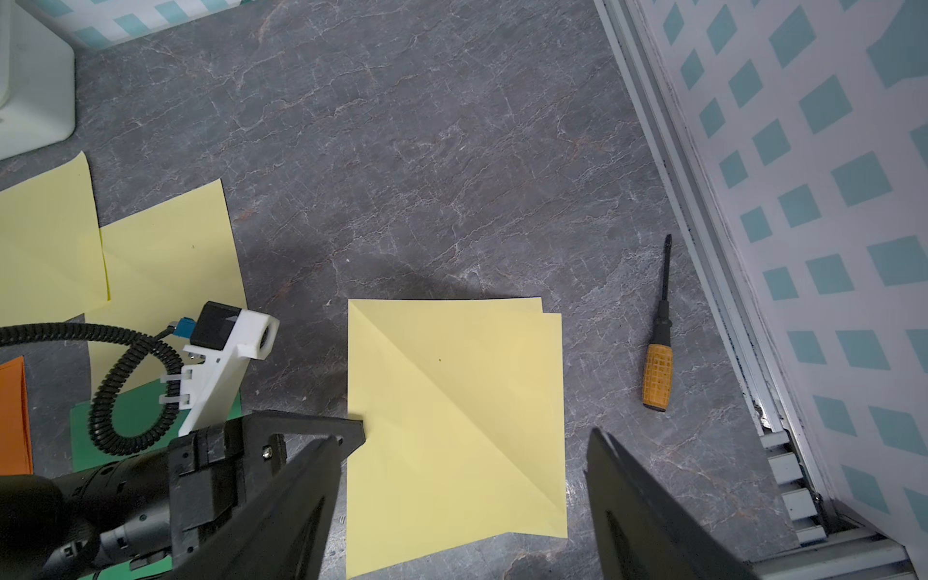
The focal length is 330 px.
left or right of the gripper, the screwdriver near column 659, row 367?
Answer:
right
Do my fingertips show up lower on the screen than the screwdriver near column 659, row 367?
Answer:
yes
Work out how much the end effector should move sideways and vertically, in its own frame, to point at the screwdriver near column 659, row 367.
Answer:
right by 186 mm, then down by 114 mm
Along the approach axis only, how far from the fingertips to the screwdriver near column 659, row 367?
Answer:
175 mm
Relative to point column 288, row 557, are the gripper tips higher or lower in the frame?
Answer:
higher
